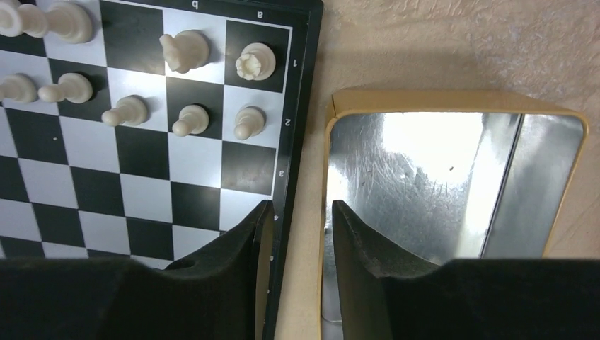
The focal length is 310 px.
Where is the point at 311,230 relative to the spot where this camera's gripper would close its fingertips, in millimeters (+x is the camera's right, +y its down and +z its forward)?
(6, 24, 67)

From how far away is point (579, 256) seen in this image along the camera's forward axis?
21.8 cm

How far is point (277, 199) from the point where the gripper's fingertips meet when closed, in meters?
0.044

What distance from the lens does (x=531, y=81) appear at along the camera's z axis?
170mm

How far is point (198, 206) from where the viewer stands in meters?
0.196

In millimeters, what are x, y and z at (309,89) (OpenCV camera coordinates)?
(2, -45, 163)

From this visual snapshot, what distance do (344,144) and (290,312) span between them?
5.99 inches

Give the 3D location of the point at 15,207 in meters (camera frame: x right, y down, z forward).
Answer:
(-0.193, 0.021, 0.203)

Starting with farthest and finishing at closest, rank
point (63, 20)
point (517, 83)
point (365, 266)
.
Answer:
1. point (517, 83)
2. point (63, 20)
3. point (365, 266)

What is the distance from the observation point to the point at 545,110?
156 mm

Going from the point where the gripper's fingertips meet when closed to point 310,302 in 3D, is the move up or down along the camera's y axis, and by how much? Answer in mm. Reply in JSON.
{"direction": "down", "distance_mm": 88}

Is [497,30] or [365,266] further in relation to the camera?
[497,30]

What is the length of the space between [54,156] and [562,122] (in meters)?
0.300

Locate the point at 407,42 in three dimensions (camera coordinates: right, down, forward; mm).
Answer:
(55, -72, 165)

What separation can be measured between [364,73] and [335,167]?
0.192 ft

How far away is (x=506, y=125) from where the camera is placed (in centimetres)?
17.9

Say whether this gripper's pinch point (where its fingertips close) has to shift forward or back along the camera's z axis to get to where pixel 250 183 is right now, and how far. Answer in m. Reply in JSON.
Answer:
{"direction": "forward", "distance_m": 0.037}

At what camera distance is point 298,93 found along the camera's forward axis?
0.163 m

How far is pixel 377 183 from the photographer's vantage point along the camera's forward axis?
0.652 ft

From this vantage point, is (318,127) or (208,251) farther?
(318,127)

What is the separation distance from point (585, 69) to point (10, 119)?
1.068ft

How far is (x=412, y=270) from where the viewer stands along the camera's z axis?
0.216ft

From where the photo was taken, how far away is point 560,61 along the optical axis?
0.165 metres

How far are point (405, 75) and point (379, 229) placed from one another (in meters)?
0.102

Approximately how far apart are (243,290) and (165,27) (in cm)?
13.8

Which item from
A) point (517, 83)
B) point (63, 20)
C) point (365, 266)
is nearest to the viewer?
point (365, 266)
